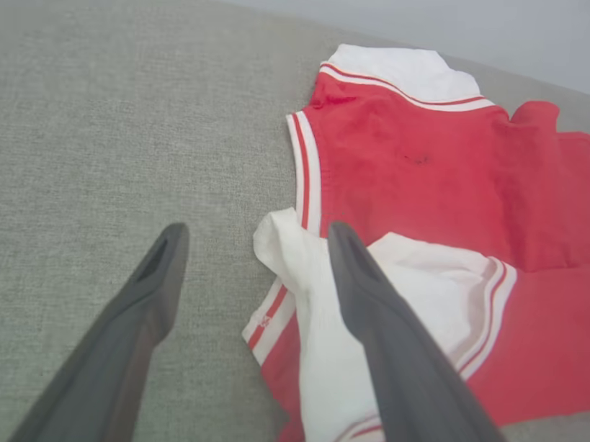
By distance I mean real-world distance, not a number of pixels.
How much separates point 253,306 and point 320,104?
0.500 feet

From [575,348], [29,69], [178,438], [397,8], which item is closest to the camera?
[178,438]

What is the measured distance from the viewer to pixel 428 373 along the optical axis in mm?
65

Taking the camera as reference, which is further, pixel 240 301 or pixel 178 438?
pixel 240 301

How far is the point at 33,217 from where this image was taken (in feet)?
0.53

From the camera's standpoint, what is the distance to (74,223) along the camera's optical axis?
167mm

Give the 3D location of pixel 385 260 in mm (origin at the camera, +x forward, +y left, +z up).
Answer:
(192, -47, -20)

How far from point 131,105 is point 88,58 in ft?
0.17

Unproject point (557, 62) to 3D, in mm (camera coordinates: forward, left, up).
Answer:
(629, -462, 280)

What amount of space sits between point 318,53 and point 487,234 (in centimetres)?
20.4

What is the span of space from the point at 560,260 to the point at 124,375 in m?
0.29

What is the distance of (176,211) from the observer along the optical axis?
0.19 m

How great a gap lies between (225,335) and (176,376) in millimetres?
27

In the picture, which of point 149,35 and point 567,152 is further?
point 567,152

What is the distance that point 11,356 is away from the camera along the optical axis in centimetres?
13.4

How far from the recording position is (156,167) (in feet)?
0.65

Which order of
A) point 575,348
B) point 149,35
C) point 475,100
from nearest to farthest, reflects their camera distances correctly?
1. point 575,348
2. point 149,35
3. point 475,100

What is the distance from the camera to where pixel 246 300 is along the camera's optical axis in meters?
0.18

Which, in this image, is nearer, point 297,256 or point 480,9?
point 297,256

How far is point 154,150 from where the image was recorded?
0.20m

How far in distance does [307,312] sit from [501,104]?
0.33 m

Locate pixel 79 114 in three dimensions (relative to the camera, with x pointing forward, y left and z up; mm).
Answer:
(199, 128, 64)

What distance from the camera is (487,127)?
30.0 cm
